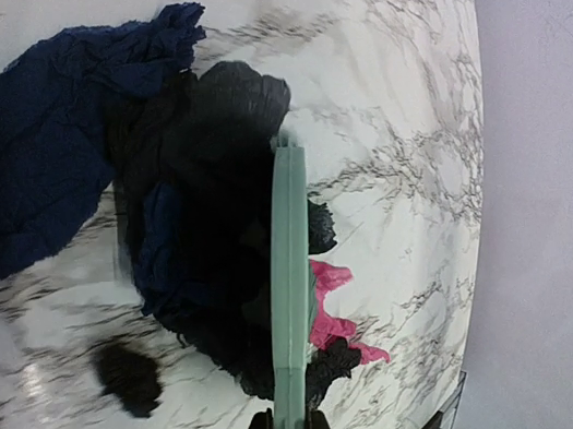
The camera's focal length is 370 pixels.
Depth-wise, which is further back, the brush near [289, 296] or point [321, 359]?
point [321, 359]

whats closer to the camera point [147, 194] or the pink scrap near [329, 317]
point [147, 194]

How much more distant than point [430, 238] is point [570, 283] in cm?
roughly 9.0cm

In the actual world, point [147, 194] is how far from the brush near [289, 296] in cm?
roughly 7.4cm

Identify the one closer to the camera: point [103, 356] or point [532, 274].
point [103, 356]

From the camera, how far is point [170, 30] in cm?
roughly 13.4cm

